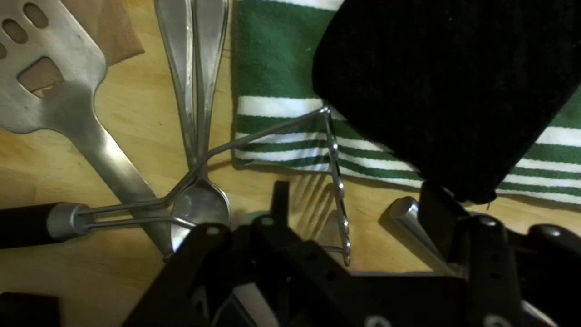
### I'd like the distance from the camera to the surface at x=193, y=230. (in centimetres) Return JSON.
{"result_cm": 11.4}

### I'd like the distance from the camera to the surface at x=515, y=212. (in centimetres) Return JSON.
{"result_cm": 26.1}

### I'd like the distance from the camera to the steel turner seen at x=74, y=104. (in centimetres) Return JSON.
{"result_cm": 22.7}

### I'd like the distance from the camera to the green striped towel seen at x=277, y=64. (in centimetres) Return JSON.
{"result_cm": 20.3}

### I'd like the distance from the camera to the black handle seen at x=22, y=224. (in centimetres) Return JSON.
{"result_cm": 21.5}

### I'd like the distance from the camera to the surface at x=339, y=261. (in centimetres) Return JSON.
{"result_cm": 26.3}

